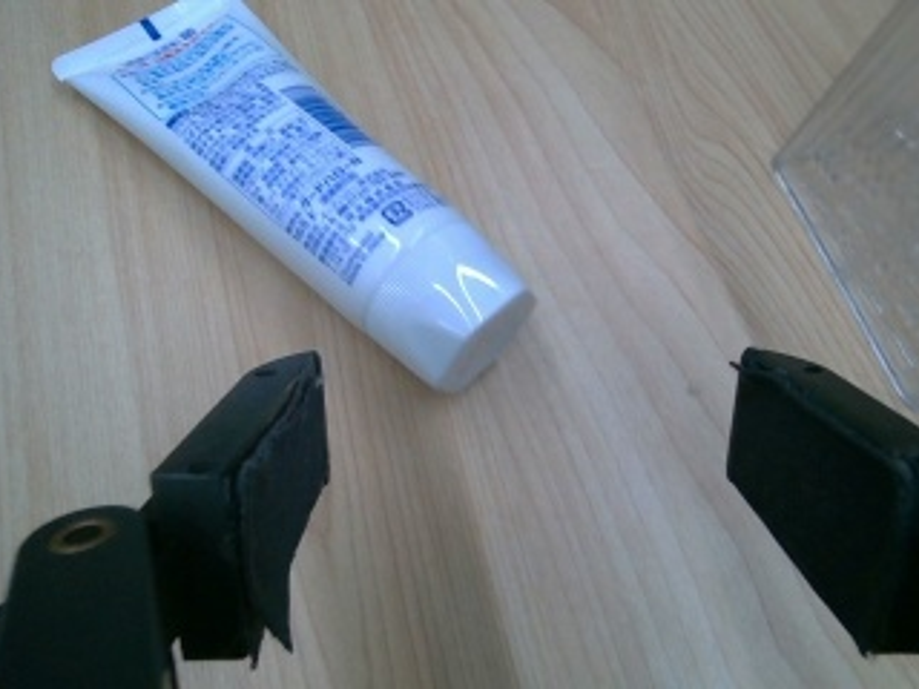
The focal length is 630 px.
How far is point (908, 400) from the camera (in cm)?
19.3
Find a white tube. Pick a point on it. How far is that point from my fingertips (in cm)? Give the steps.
Where the fingertips would meet: at (525, 380), depth ≈ 11.2 cm
White tube: at (196, 78), depth ≈ 18.4 cm
Forward = object depth − fingertip depth = 18.4 − 11.2 = 7.2 cm
Right of the fingertips ≈ -9.1 cm
Down from the fingertips ≈ -8.5 cm
Total distance = √(forward² + right² + down²) = √(7.2² + (-9.1)² + (-8.5)²) = 14.4 cm
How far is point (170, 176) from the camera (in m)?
0.19
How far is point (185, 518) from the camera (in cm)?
6.4
